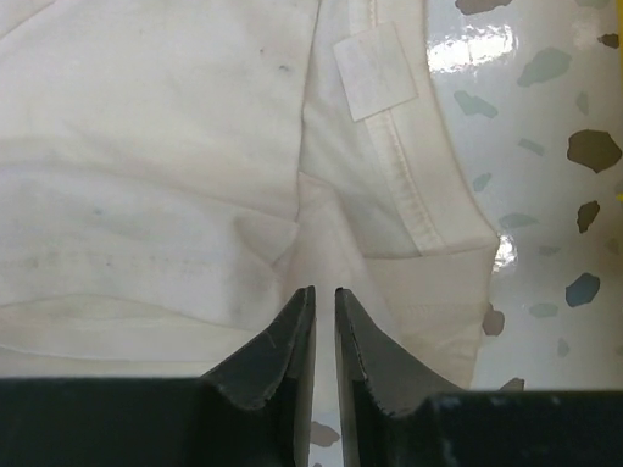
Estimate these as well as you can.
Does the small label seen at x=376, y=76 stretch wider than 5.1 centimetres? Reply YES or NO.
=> NO
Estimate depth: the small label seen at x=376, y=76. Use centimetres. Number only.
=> 18.9
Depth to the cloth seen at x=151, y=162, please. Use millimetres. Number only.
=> 198
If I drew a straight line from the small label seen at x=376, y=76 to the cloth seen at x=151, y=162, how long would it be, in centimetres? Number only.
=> 9.8
